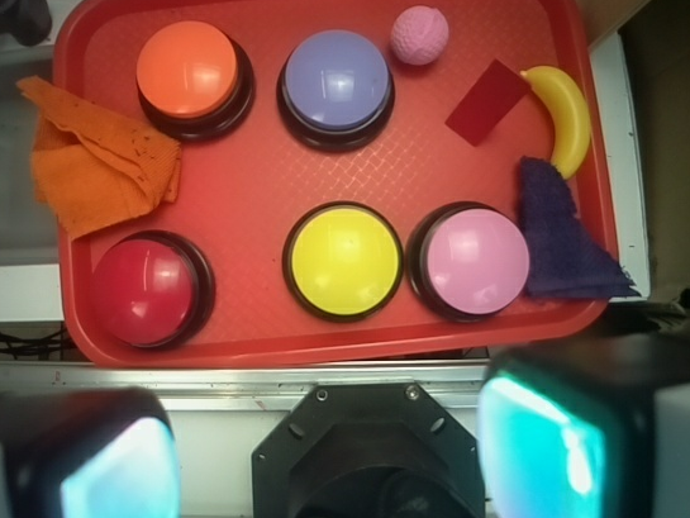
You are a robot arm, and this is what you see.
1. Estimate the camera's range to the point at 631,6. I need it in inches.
11
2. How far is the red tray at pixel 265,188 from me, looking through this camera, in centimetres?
31
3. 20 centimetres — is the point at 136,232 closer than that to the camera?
No.
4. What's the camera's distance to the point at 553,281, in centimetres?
30
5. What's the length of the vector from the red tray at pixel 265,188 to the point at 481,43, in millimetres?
205
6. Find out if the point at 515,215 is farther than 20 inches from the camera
No.
